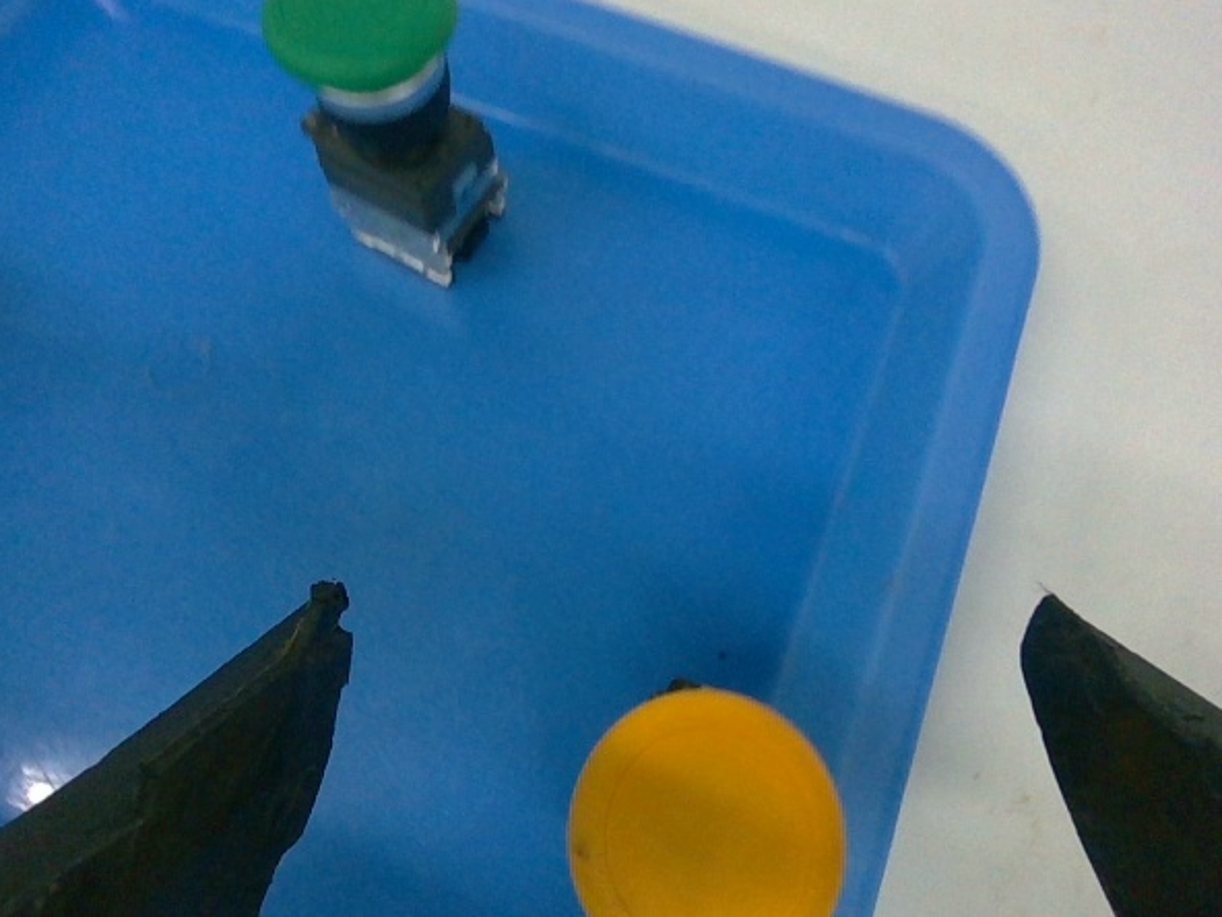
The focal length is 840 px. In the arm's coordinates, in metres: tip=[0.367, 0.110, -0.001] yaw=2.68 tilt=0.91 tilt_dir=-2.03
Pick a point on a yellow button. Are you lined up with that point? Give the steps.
Yellow button: pixel (702, 808)
Where the gripper would land if lowered straight down: (675, 661)
Offset right in the image ≈ 0.004 m
Offset up in the image ≈ -0.019 m
Image right, in the arm's axes = (cos(yaw), sin(yaw)) = (cos(2.68), sin(2.68)) = (-0.895, 0.445)
Image up, in the arm's axes = (-sin(yaw), cos(yaw)) = (-0.445, -0.895)
Move = offset right * image right + offset up * image up = 0.004 * (-0.895, 0.445) + (-0.019) * (-0.445, -0.895) = (0.005, 0.019) m
Target = tip + move = (0.367, 0.110) + (0.005, 0.019) = (0.372, 0.129) m
Length of the move = sqrt(0.005^2 + 0.019^2) = 0.01965 m
Lined up (within 0.02 m)? 0.01965 < 0.02, so yes
